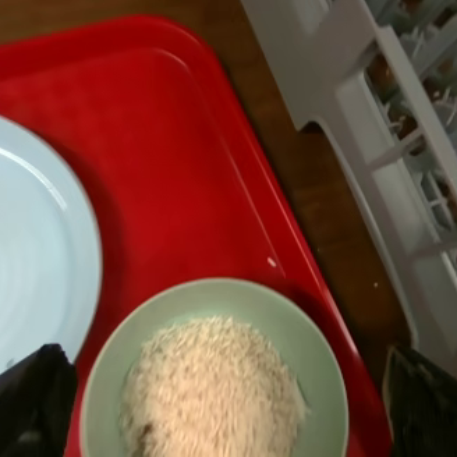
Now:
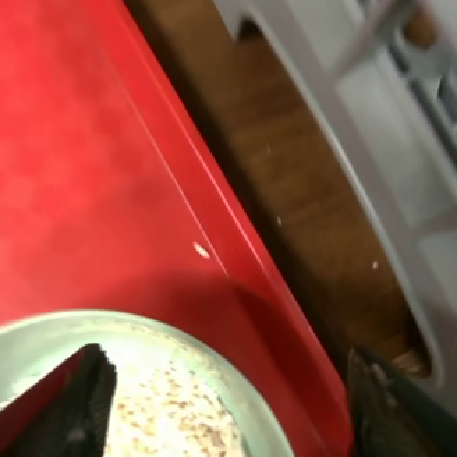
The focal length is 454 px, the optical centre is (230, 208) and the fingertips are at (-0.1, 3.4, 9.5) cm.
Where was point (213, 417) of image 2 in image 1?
[276, 365]
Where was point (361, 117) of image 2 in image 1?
[385, 192]
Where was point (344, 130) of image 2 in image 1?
[373, 197]
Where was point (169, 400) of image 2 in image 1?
[250, 351]
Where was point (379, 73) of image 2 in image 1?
[397, 169]
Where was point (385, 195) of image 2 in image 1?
[394, 236]
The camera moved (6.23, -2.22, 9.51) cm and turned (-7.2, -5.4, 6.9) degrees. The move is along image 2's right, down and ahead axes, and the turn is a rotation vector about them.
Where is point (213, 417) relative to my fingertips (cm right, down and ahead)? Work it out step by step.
In image 1: (276, 365)
Lens distortion: small
With the camera's turn undone = (276, 365) rotated by (7.2, 5.4, -6.9) degrees = (332, 296)
Disparity in y = 296 - 417 = -121 px
Pixels from centre = 296 - 208 = 88 px
Depth = (focal length × move down - pixels from centre × move ahead) / disparity = (454 × (-2.22) - 88 × 9.51) / (-121) = (-1007.88 - 836.88) / (-121) = -1844.76 / (-121) = 15.2 cm
Right of the camera = (x - centre x) × depth / focal length = (213 - 230) × 15.2 / 454 = -0.6 cm
Down from the camera = (y - centre y) × depth / focal length = (417 - 208) × 15.2 / 454 = 7.0 cm
From the fingertips = (right, down, depth) - fingertips = (-0.6, 7.0, 15.2) - (-0.1, 3.4, 9.5) = (-0.5, 3.6, 5.7) cm
Between the fingers? no
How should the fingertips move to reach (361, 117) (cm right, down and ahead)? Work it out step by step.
In image 1: (385, 192)
Lens distortion: small
With the camera's turn undone = (385, 192) rotated by (7.2, 5.4, -6.9) degrees = (431, 110)
Disparity in x = 431 - 361 = 70 px
Pixels from centre = 431 - 230 = 201 px
Depth = (focal length × move right - pixels from centre × move ahead) / disparity = (454 × 6.23 - 201 × 9.51) / 70 = (2828.42 - 1911.51) / 70 = 916.91 / 70 = 13.1 cm
Right of the camera = (x - centre x) × depth / focal length = (361 - 230) × 13.1 / 454 = 3.8 cm
Down from the camera = (y - centre y) × depth / focal length = (117 - 208) × 13.1 / 454 = -2.6 cm
From the fingertips = (right, down, depth) - fingertips = (3.8, -2.6, 13.1) - (-0.1, 3.4, 9.5) = (3.9, -6.0, 3.6) cm
Between the fingers? no
